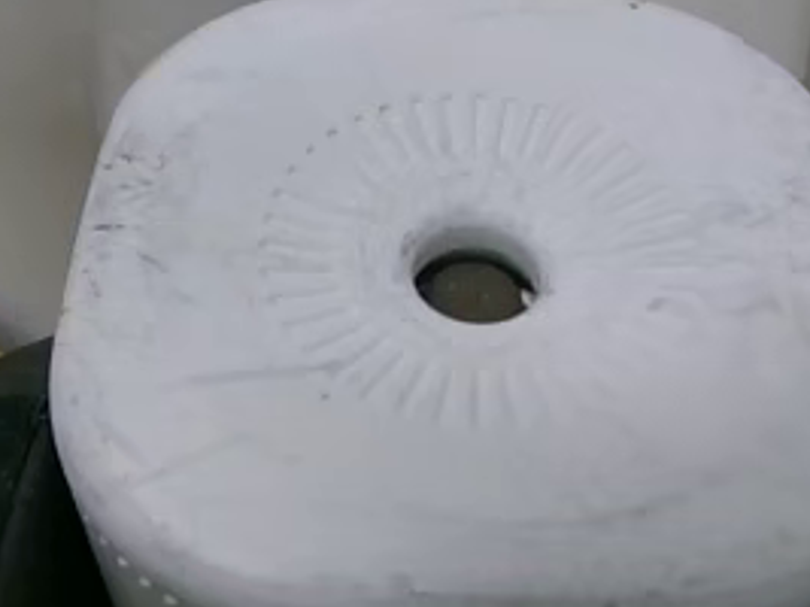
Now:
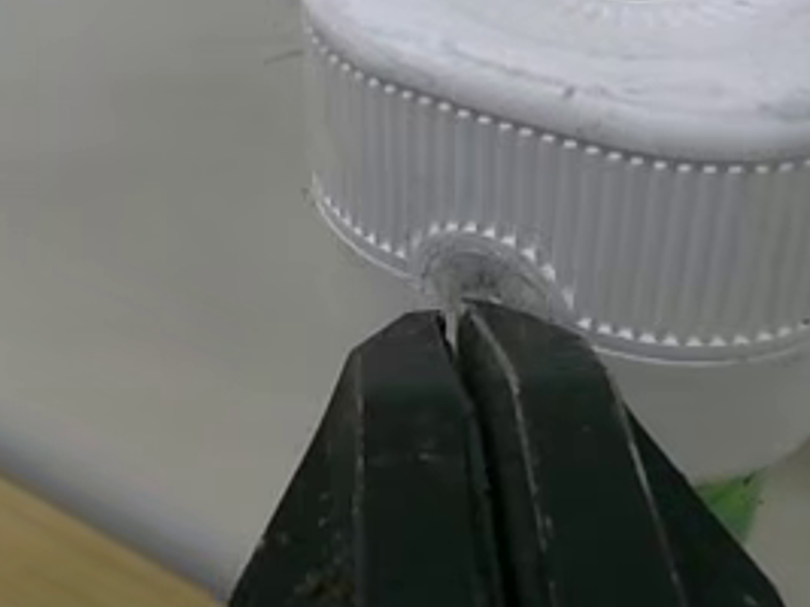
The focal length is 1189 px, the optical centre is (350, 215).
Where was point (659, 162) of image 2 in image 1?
moved
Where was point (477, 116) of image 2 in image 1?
moved
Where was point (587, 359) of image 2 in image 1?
on the gripper
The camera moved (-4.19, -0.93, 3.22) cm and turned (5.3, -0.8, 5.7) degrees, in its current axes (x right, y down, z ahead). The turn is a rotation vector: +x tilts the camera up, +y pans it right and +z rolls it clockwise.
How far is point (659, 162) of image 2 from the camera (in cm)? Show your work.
Match in image 1: it moved, so can't triangulate
Depth by eye: about 9.4 cm
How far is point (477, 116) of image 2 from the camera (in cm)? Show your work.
Match in image 1: it moved, so can't triangulate
Depth by eye: about 9.8 cm
